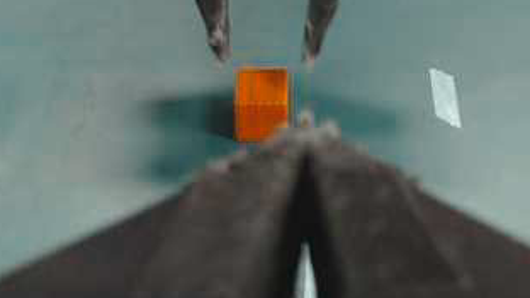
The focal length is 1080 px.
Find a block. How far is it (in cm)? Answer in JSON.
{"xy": [260, 99], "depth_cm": 51.3}
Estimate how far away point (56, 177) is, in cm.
50.8
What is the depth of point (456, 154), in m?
0.525
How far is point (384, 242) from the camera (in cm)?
8.2
